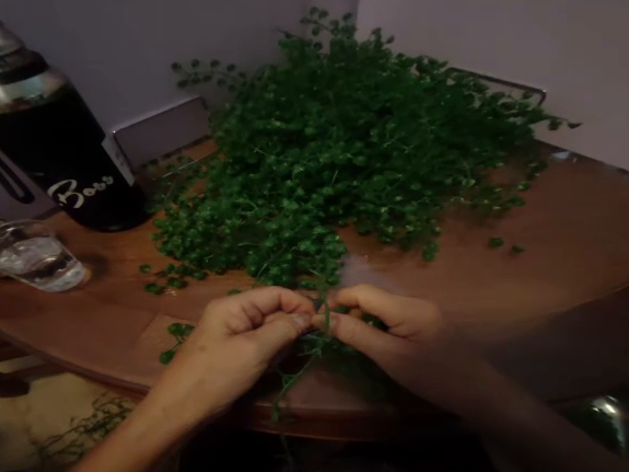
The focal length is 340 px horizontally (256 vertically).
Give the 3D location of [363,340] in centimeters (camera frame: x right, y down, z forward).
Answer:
(2.9, 8.2, 20.0)

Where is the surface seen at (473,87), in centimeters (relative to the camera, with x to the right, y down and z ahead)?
(18.9, -23.4, 46.2)

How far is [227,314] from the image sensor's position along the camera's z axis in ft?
0.620

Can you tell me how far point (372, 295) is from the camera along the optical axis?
8.20 inches

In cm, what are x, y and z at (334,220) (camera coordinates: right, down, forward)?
(2.0, -2.1, 37.7)

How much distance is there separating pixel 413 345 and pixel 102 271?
0.312 meters

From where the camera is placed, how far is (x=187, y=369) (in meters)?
0.164

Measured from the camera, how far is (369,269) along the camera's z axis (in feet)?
1.141

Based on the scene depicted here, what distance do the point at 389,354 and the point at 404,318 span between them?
28 mm

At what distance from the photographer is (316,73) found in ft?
1.369

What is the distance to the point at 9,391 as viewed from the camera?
898 millimetres

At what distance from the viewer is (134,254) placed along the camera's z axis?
0.360 m

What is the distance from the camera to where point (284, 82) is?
411 millimetres

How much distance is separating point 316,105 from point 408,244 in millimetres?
209

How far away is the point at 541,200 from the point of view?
1.402ft

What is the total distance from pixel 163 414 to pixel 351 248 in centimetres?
26.5
